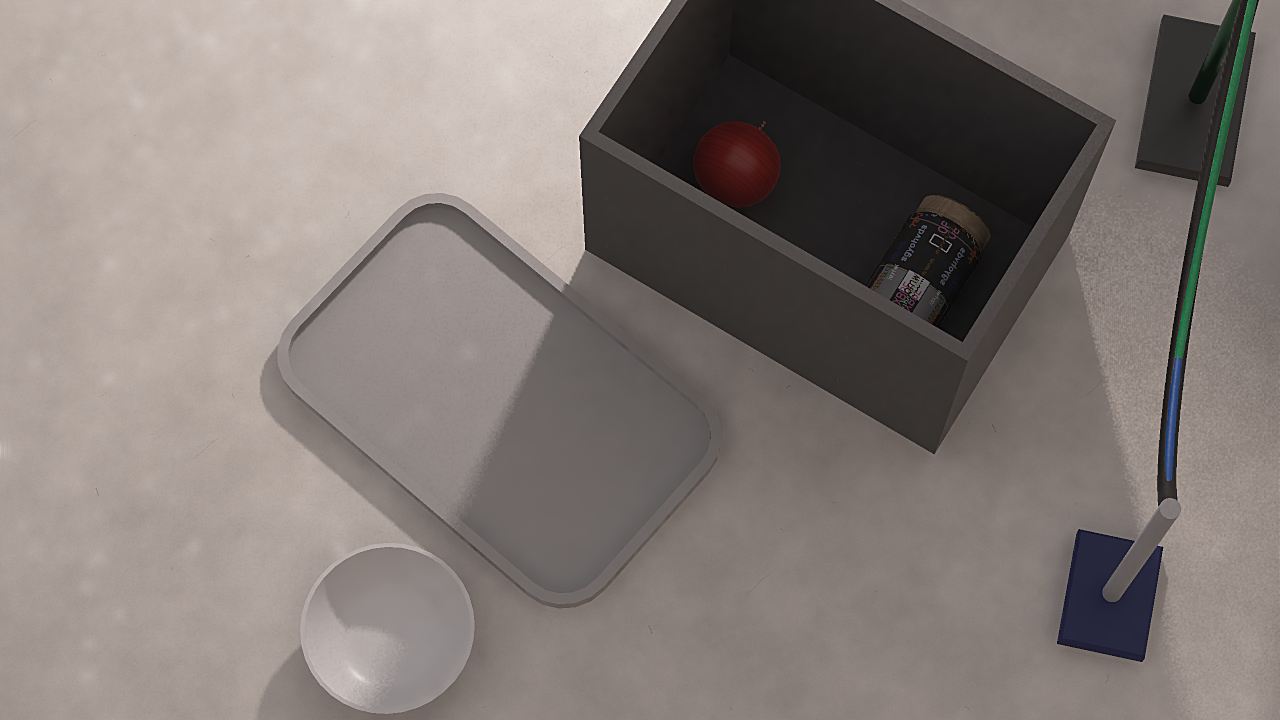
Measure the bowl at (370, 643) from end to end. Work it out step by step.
Real size ≈ 12.1 cm
Edge pixels: (325, 689), (448, 566)
Size in pixels = sqrt((448 - 325)^2 + (689 - 566)^2) = 174 px
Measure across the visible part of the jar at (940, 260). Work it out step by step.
Real size ≈ 6.1 cm
Edge pixels: (897, 234), (968, 278)
Size in pixels = sqrt((968 - 897)^2 + (278 - 234)^2) = 84 px
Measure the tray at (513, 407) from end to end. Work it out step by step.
Real size ≈ 30.6 cm
Edge pixels: (345, 264), (656, 530)
Size in pixels = sqrt((656 - 345)^2 + (530 - 264)^2) = 409 px
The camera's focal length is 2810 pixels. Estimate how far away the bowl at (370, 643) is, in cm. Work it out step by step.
Depth = focal length * real size / size in pixels = 2810 * 12.1 / 174 = 195.4 cm
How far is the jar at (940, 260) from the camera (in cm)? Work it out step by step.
Depth = focal length * real size / size in pixels = 2810 * 6.1 / 84 = 204.1 cm
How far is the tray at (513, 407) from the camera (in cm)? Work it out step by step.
Depth = focal length * real size / size in pixels = 2810 * 30.6 / 409 = 210.2 cm
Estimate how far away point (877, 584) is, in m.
2.009
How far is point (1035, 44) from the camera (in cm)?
213.9
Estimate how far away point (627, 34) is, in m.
2.142
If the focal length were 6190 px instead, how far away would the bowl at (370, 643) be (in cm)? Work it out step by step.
Depth = focal length * real size / size in pixels = 6190 * 12.1 / 174 = 430.5 cm
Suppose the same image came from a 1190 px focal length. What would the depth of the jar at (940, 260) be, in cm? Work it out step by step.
Depth = focal length * real size / size in pixels = 1190 * 6.1 / 84 = 86.4 cm
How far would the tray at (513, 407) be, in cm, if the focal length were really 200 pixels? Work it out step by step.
Depth = focal length * real size / size in pixels = 200 * 30.6 / 409 = 15.0 cm
